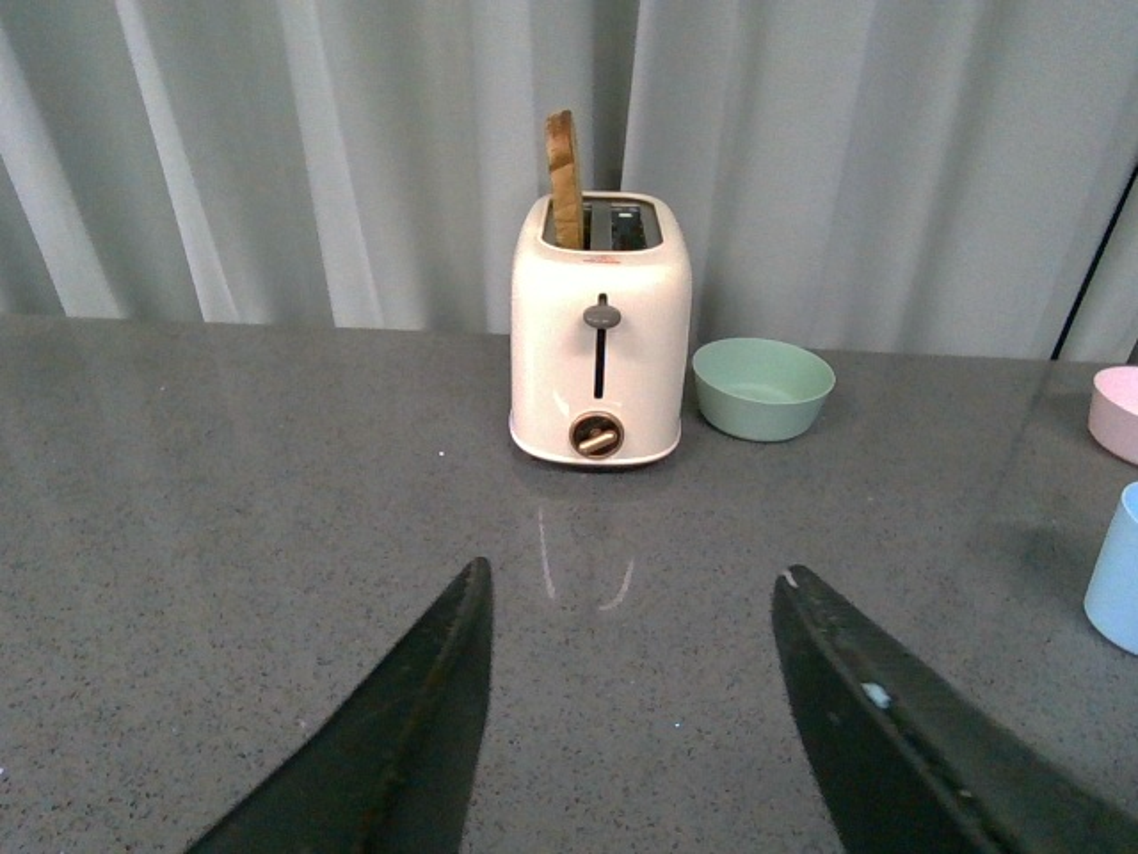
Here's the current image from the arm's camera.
(1) If the image were flipped so that left becomes right, which side of the cream toaster would the blue cup be on, left or right?
Options: right | left
Solution: left
(2) To guide a person at the camera from the blue cup to the cream toaster, do I say go left or right?
Options: right | left
Solution: left
